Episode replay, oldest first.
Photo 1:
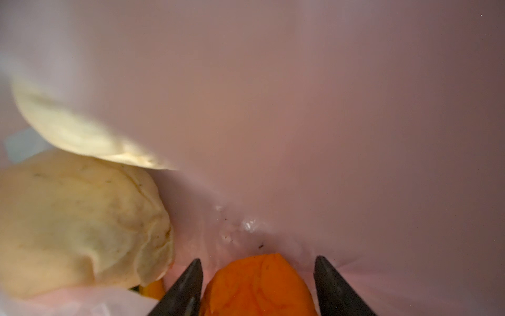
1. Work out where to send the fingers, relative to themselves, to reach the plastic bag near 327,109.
Right 1.6 inches; up 2.7 inches; forward 1.6 inches
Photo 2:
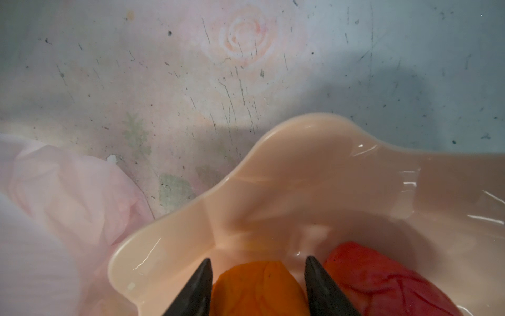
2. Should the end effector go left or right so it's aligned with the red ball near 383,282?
Right
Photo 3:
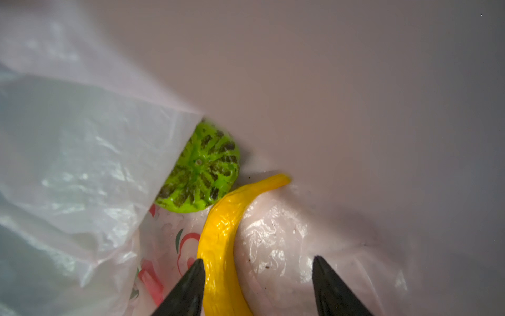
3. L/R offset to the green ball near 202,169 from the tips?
Left 1.6 inches
